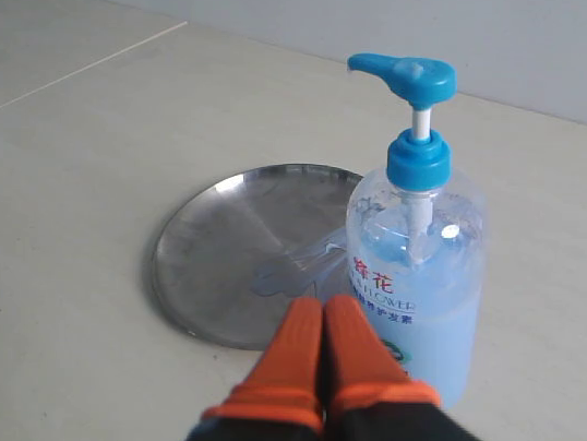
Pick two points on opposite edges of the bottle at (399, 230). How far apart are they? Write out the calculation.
Actual size ≈ 8.0 cm
Opposite edges: (347, 230), (483, 230)
Size in the image = 483 − 347 = 136 px
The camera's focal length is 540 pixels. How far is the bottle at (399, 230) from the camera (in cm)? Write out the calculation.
Distance = focal length × actual size / size in the image = 540 × 8.0 / 136 = 31.8 cm
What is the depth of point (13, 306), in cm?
52.7
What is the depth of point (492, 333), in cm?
45.3
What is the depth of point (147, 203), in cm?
63.3
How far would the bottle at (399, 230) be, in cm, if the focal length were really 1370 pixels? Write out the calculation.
Distance = focal length × actual size / size in the image = 1370 × 8.0 / 136 = 80.6 cm
